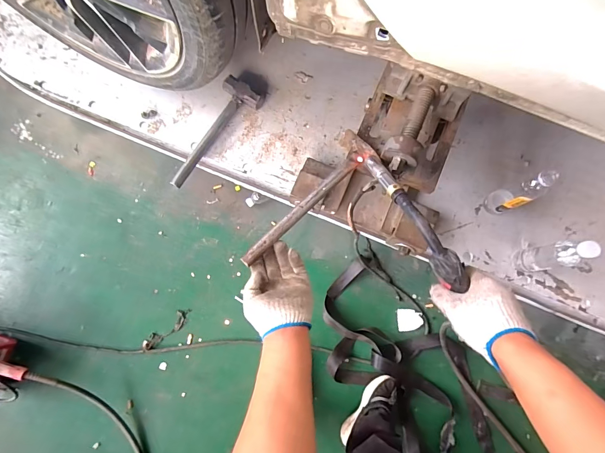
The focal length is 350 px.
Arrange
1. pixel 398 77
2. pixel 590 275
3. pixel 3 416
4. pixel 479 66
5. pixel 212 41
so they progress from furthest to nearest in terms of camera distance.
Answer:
1. pixel 3 416
2. pixel 590 275
3. pixel 398 77
4. pixel 212 41
5. pixel 479 66

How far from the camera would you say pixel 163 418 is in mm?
1230

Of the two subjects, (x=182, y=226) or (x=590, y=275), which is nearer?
(x=590, y=275)

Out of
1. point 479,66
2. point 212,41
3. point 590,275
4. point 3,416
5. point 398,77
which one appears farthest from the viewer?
point 3,416

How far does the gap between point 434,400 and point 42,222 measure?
1.625 metres

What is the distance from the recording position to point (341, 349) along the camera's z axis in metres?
1.250

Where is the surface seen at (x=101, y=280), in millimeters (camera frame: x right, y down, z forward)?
(-767, 208, 1312)

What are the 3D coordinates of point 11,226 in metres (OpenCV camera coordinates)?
(-1.139, 0.001, 1.337)

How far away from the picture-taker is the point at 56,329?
1262mm

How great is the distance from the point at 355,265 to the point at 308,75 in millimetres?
689

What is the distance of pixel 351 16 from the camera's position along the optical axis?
45.2 centimetres

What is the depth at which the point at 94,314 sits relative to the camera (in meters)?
1.286

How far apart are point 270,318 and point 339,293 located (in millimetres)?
833

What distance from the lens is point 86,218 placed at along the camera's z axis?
135.7cm

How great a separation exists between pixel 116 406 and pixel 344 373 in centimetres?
81.0

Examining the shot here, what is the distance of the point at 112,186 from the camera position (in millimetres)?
1387

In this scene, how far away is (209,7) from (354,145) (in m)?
0.312

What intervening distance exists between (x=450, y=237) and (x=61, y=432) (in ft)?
4.675

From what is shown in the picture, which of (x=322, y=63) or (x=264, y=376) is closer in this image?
(x=264, y=376)

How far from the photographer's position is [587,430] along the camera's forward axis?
0.313 m

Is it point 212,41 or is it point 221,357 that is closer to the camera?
point 212,41

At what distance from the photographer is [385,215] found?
836 mm

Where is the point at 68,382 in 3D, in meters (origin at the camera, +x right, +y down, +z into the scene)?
(-0.811, 0.542, 1.189)
